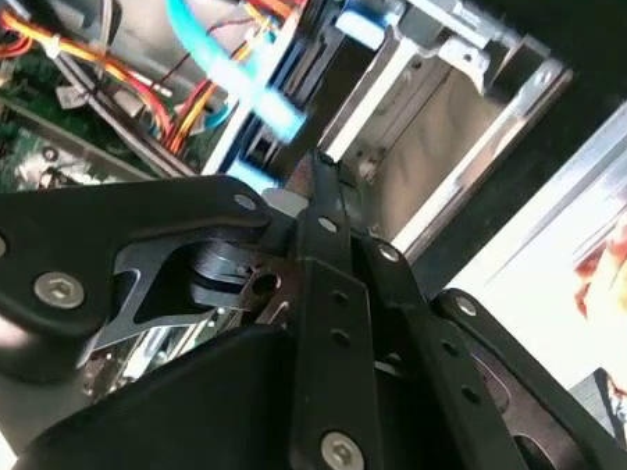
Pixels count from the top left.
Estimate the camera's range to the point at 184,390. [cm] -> approx. 7.1 cm
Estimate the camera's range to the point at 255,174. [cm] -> approx. 22.4 cm
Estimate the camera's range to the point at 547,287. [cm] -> approx. 44.8 cm
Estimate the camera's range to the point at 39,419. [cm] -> approx. 6.7 cm
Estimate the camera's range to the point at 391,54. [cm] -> approx. 20.3 cm
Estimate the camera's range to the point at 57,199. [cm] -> approx. 8.7 cm
